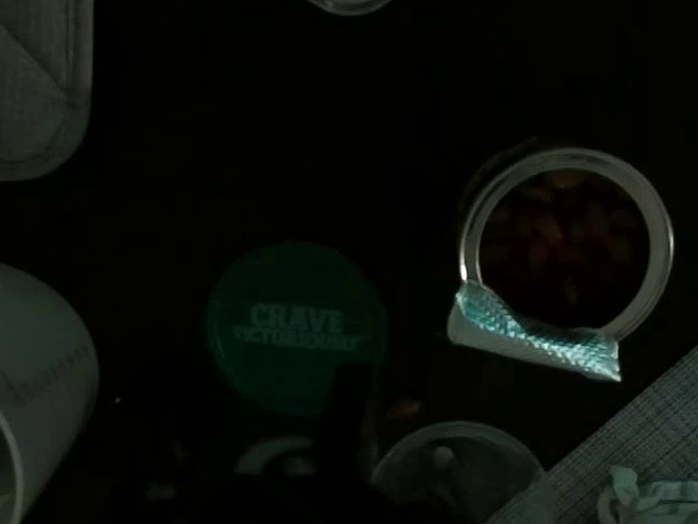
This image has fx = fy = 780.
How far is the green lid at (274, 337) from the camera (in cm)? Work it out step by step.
Actual size ~ 8.6 cm
Edge pixels: (226, 381), (355, 267)
Apparent size = sqrt((355 - 226)**2 + (381 - 267)**2) = 172 px
Depth = focal length * actual size / apparent size = 780 * 8.6 / 172 = 39.0 cm
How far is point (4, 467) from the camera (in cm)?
37.0
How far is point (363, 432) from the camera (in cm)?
13.3
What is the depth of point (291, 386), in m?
0.386
